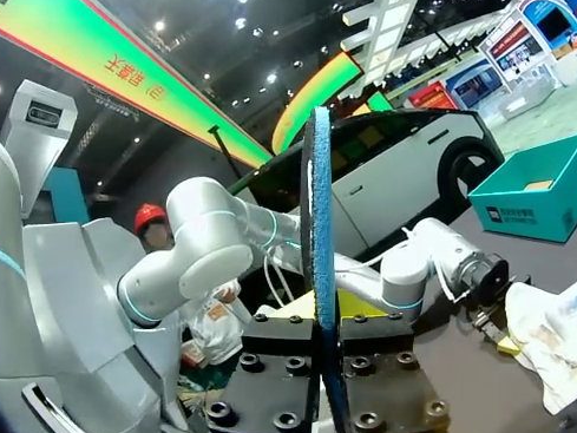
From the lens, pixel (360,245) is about 2.62 m away.
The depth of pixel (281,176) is 2.81 m.
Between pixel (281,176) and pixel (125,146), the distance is 5.21 m.
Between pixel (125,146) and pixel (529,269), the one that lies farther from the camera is pixel (125,146).
